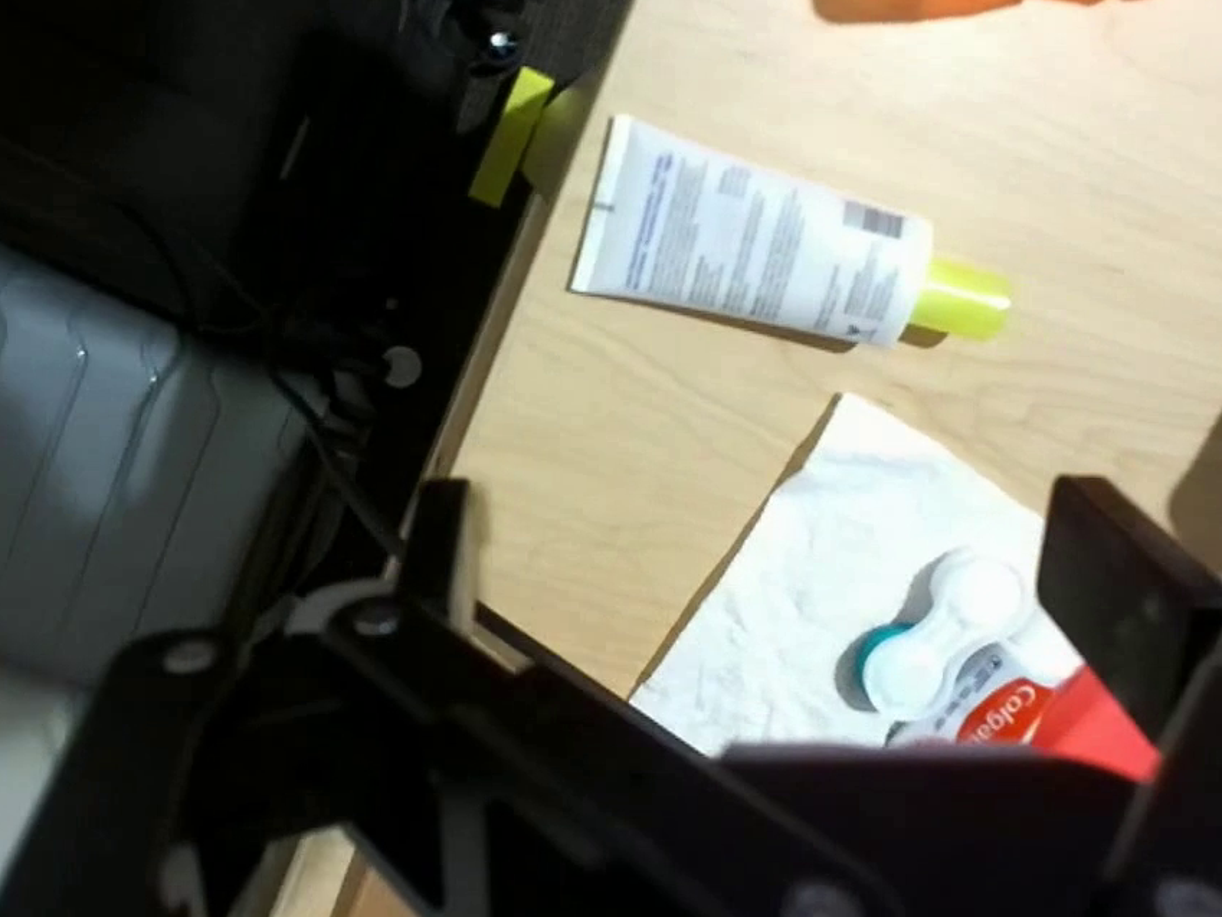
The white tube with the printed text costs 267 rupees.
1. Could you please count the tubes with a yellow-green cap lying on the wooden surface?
There is one tube with a yellow-green cap.
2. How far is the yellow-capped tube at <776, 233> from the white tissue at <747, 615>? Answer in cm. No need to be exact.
13 centimetres
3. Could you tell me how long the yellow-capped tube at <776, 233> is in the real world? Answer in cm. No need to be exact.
13 centimetres
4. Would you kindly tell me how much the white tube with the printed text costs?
267 rupees.
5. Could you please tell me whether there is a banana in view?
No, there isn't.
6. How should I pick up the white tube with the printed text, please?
Grip it gently, without squeezing.
